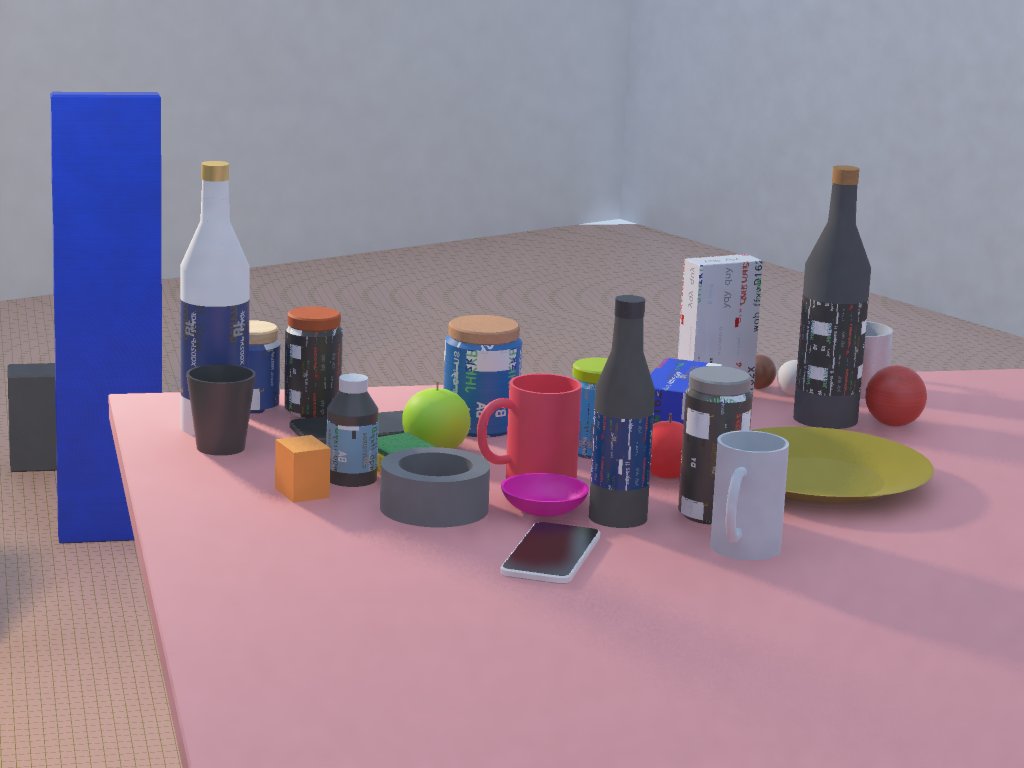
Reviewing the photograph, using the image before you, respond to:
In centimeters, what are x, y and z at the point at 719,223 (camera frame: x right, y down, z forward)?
(64.6, -50.0, 706.1)

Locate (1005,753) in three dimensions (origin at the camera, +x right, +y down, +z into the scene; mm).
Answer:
(395, 296, 1816)

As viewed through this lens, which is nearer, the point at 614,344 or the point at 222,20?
the point at 614,344

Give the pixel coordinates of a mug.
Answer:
(537, 425)

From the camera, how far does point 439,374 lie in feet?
18.376

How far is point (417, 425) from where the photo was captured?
2462 millimetres

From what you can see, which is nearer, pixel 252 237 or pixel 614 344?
pixel 614 344

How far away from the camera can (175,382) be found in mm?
5445

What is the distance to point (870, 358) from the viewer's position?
2.749 m

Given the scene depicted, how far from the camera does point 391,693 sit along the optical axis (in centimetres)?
188.0

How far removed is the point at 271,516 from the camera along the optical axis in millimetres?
2278

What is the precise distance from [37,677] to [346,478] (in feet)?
5.191

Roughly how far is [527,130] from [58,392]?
3.063 m

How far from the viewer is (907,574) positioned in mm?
2193

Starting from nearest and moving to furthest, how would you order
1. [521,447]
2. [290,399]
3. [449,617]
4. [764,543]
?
1. [449,617]
2. [764,543]
3. [521,447]
4. [290,399]

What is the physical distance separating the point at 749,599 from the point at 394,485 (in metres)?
0.387

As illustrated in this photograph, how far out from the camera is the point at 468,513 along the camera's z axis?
2276mm

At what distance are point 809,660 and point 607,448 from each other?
1.230 ft
